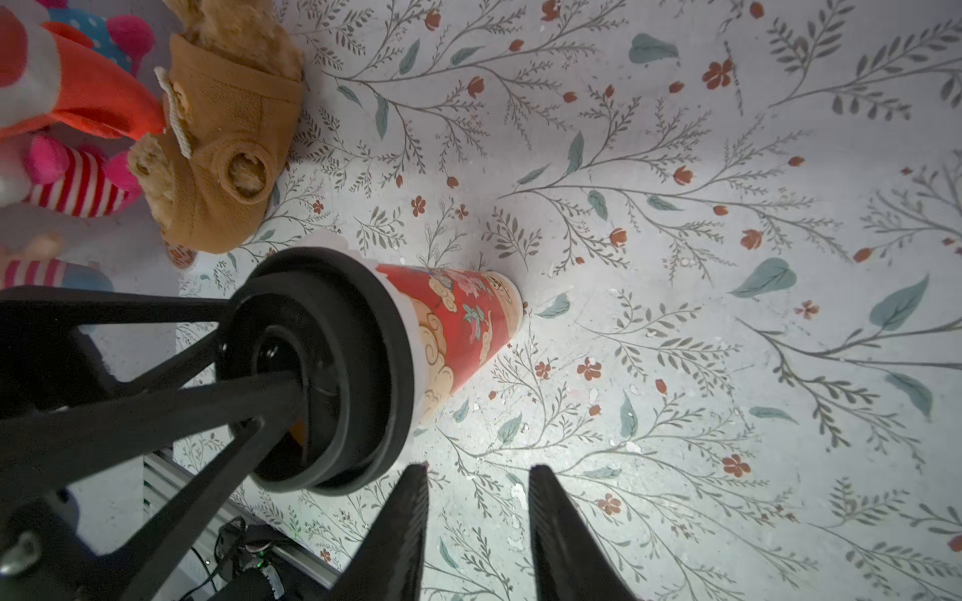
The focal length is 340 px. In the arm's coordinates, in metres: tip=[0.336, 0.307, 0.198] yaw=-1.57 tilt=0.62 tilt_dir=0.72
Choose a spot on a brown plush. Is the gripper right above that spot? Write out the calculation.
Brown plush: at (235, 57)
Going straight down, the gripper lands at: (580, 363)
Gap right in the picture: about -0.280 m
Gap up in the picture: about 0.242 m
Picture right, in the arm's axes = (cos(yaw), sin(yaw)) = (cos(-1.57), sin(-1.57)) = (0.001, -1.000)
Picture up, in the arm's axes = (-sin(yaw), cos(yaw)) = (1.000, 0.001)
Move = gap right * picture right + gap up * picture up = -0.280 * (0.001, -1.000) + 0.242 * (1.000, 0.001) = (0.242, 0.280) m
New position = tip + move = (0.336, 0.307) + (0.242, 0.280) = (0.578, 0.587) m
Length of the move = sqrt(0.242^2 + 0.280^2) = 0.370 m
Lined up (within 0.02 m)? 0.370 >= 0.02, so no
